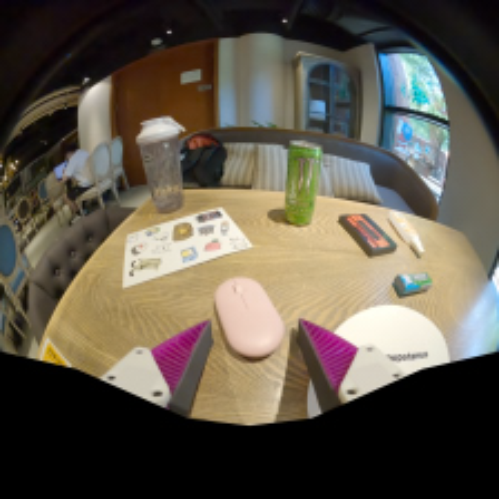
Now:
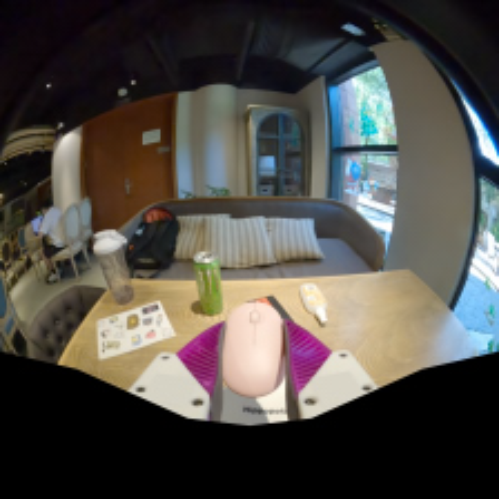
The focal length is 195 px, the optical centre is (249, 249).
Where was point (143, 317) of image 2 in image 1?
[199, 225]
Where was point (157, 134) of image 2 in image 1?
[197, 74]
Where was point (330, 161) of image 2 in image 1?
[382, 117]
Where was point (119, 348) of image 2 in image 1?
[159, 268]
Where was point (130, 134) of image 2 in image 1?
[167, 75]
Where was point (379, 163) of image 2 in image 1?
[430, 131]
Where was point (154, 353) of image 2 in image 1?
[220, 272]
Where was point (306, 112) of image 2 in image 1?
[356, 68]
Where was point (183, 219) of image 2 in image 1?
[231, 146]
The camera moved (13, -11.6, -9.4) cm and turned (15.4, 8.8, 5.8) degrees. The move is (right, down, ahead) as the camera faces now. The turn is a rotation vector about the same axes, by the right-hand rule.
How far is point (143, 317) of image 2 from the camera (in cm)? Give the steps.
Same point in image 1: (199, 225)
Lens distortion: too large to triangulate
Depth ≈ 43.2 cm
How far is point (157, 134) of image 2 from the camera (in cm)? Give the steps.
Same point in image 1: (197, 74)
Lens distortion: too large to triangulate
Depth ≈ 243.3 cm
